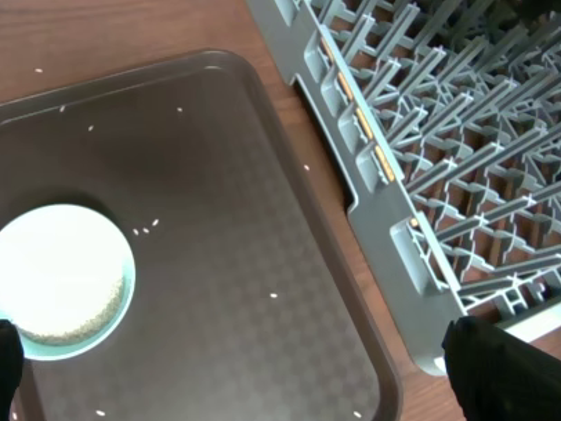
fingertips—the light-blue cup distance?
A: 30.7 cm B: 61.8 cm C: 43.6 cm D: 87.7 cm
=> A
